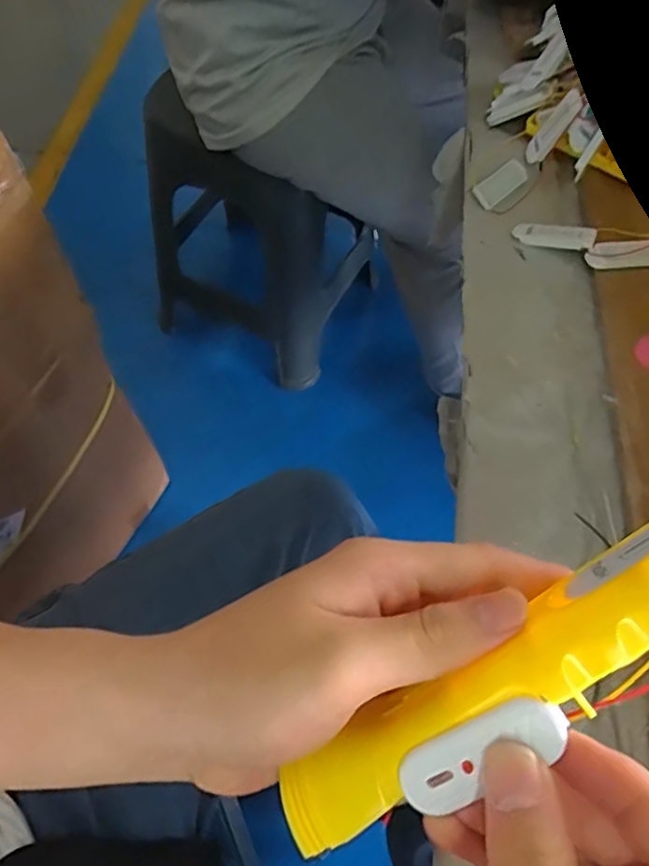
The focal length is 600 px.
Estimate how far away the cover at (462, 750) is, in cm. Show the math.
Edges: (404, 799), (567, 718)
Actual span ≈ 5.0 cm
Span in pixels = √((567 - 404)² + (799 - 718)²) = 182 px
Depth = focal length · actual span / span in pixels = 600 · 5.0 / 182 = 16.5 cm
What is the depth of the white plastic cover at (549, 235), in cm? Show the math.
Edges: (511, 234), (595, 240)
Actual span ≈ 6.3 cm
Span in pixels = √((595 - 511)² + (240 - 234)²) = 84 px
Depth = focal length · actual span / span in pixels = 600 · 6.3 / 84 = 45.0 cm
